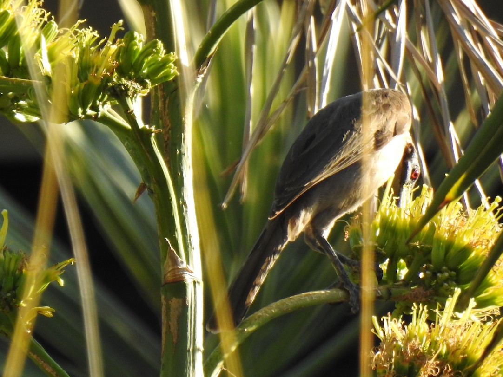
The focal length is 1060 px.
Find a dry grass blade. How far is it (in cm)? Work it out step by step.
Position in the image: (248, 89)
Edge pixels: (243, 199), (251, 9)
Span in pixels = sqrt((251 - 243)^2 + (199 - 9)^2) = 190 px
Physical span ≈ 15.3 cm
Distance from the camera = focal length * physical span / span in pixels = 1060 * 15.3 / 190 = 85.4 cm
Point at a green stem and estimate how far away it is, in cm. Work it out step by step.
Position in the image: (268, 316)
Edge pixels: (204, 365), (339, 289)
Span in pixels = sqrt((339 - 204)^2 + (365 - 289)^2) = 155 px
Physical span ≈ 9.2 cm
Distance from the camera = focal length * physical span / span in pixels = 1060 * 9.2 / 155 = 62.9 cm
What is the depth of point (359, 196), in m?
1.013
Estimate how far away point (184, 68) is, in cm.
63.0
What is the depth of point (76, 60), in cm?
59.5
